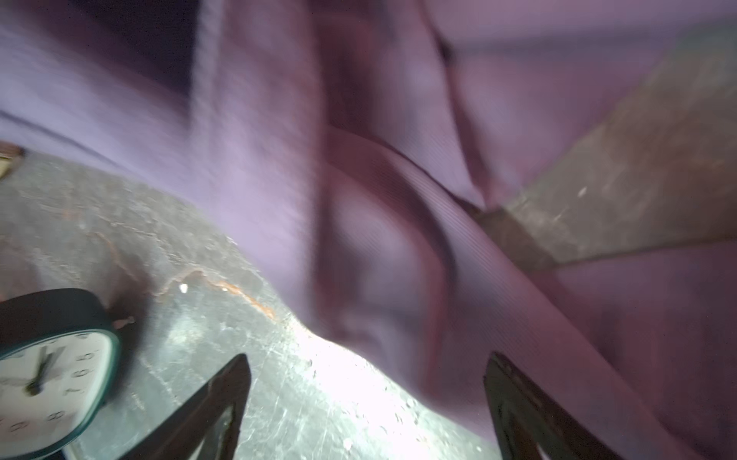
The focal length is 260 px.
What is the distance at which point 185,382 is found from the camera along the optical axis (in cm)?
18.3

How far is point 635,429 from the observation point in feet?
0.341

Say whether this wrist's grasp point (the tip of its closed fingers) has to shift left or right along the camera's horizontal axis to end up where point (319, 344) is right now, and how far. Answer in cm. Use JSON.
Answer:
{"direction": "left", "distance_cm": 2.6}

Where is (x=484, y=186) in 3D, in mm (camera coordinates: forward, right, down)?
(139, 65, -19)

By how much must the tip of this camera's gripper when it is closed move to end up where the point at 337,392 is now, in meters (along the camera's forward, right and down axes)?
(0.058, -0.014, 0.042)

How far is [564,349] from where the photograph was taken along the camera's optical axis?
0.114m

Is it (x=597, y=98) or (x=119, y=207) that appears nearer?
(x=597, y=98)

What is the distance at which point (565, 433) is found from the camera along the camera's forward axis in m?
0.061

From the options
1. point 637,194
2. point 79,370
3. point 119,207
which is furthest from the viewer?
point 119,207

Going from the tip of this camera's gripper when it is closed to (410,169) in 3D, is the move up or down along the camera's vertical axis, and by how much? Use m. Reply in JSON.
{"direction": "up", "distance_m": 0.077}

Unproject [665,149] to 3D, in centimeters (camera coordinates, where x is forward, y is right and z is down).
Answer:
(12.4, 14.4, -3.3)

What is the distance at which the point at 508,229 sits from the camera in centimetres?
13.8

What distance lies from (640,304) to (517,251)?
0.179ft

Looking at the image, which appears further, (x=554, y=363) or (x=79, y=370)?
(x=79, y=370)

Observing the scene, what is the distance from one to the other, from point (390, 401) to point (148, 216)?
0.738ft

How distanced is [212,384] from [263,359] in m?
0.100

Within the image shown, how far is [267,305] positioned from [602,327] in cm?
18.3

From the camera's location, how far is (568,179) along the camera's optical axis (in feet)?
0.436

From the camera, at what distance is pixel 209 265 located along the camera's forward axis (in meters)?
0.189

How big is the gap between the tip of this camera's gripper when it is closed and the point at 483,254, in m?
0.075

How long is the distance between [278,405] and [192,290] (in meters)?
0.099

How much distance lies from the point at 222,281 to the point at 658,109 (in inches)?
10.50

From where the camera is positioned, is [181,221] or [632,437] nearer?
[632,437]

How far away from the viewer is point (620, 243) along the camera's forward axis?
0.408ft

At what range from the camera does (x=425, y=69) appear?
13.7cm

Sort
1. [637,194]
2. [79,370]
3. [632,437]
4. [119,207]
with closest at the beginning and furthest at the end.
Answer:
[632,437] < [637,194] < [79,370] < [119,207]

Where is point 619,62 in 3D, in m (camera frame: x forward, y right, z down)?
(0.131, 0.130, -0.077)
